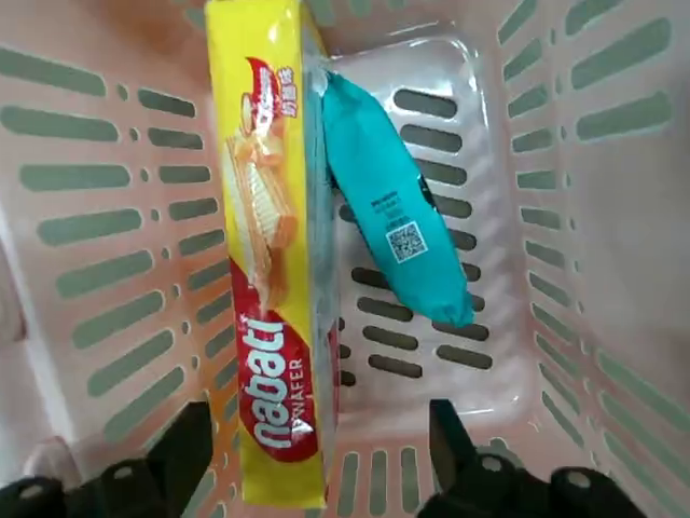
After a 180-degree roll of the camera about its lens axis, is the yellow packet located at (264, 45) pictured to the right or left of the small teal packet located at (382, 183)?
Right.
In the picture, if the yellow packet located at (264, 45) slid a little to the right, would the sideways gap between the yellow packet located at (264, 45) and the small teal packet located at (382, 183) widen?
No.
